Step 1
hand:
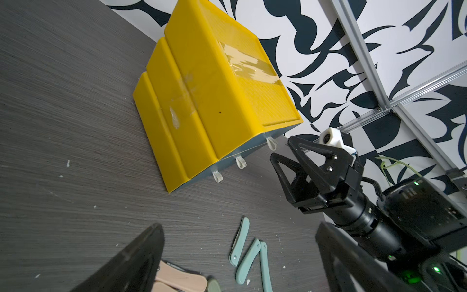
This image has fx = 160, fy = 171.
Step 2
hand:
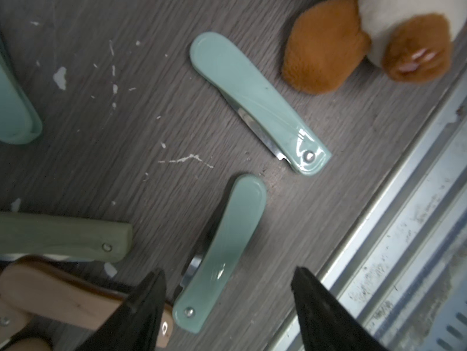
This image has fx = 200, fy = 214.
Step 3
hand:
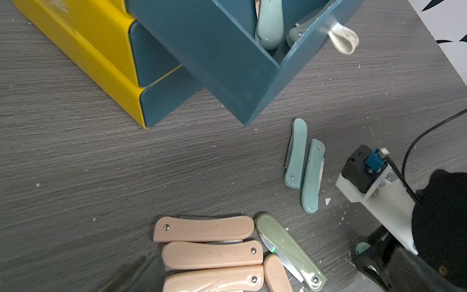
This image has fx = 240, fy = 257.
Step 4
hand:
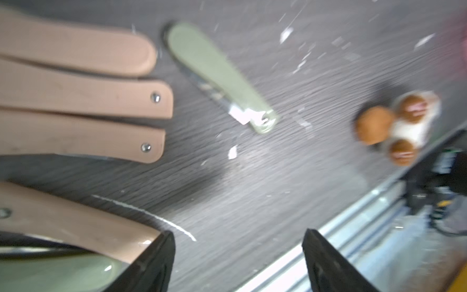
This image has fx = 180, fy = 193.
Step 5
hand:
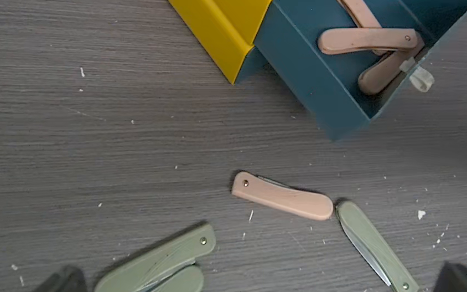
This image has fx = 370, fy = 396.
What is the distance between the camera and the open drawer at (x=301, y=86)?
Close to 29.9cm.

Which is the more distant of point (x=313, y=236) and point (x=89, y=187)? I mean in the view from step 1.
Point (x=313, y=236) is the farther one.

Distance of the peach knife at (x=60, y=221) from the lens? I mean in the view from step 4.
Somewhere near 10.6cm.

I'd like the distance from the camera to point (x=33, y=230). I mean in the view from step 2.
10.1cm, roughly.

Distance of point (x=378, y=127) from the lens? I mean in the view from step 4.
Point (x=378, y=127) sits about 19.7cm away.

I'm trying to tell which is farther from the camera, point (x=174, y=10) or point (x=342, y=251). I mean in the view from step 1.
Point (x=174, y=10) is the farther one.

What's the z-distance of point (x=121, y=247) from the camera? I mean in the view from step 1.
Around 22.6cm.

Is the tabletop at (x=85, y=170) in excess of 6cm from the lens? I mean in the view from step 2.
yep

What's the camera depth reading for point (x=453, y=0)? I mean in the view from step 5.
Approximately 33.0cm.

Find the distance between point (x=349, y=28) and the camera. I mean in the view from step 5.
Looks like 32.8cm.

